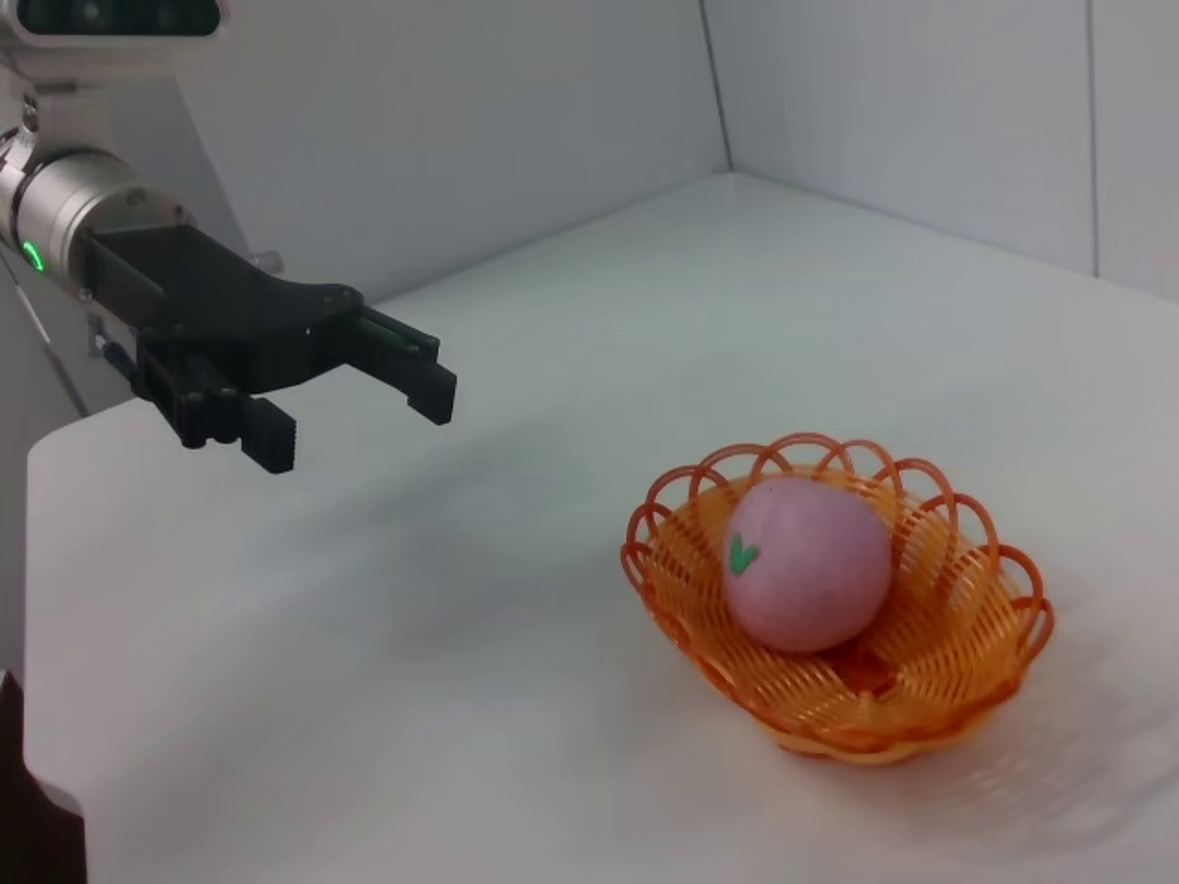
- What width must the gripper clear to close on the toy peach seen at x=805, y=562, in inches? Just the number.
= 2.4
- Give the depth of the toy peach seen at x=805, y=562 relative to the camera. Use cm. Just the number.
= 39.8
